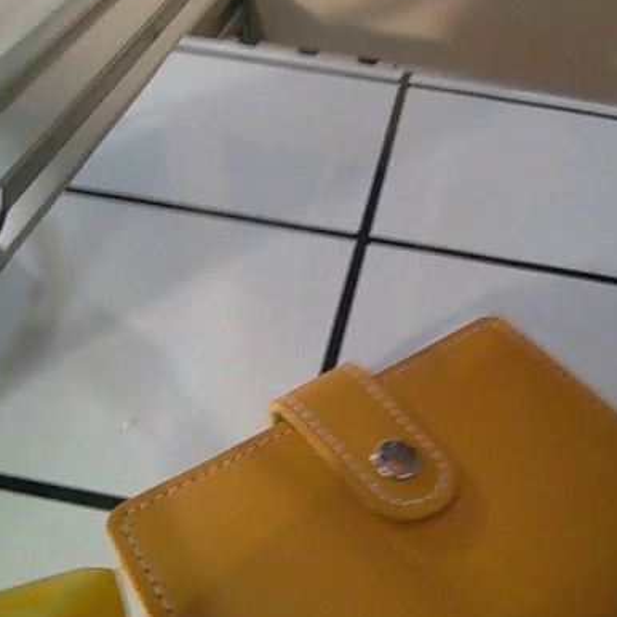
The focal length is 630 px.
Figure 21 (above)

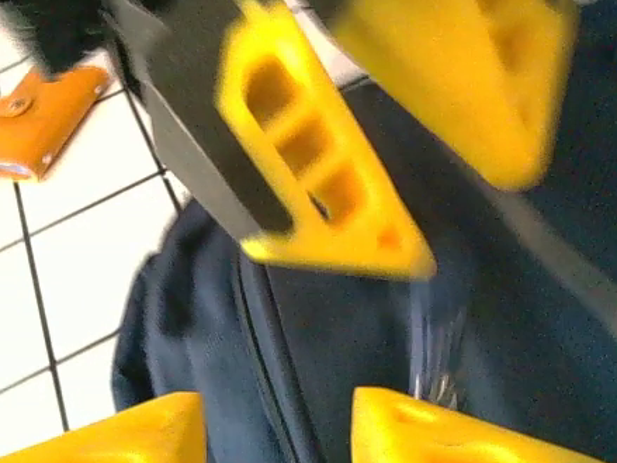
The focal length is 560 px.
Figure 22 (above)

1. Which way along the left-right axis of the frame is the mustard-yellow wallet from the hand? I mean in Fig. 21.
right
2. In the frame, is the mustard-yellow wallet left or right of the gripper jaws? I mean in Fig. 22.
left
